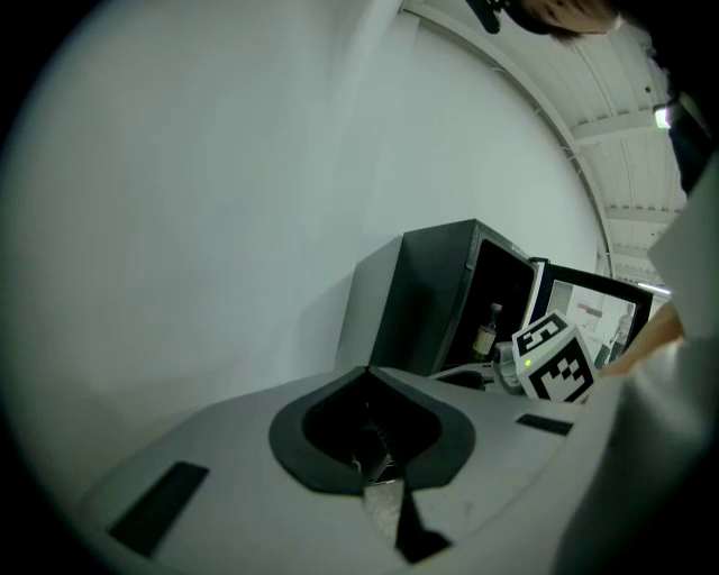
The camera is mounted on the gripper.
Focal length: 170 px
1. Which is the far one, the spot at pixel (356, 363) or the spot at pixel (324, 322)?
The spot at pixel (356, 363)
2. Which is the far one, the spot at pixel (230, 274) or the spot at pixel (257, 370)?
The spot at pixel (257, 370)
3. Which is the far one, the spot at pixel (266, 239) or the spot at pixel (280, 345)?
The spot at pixel (280, 345)
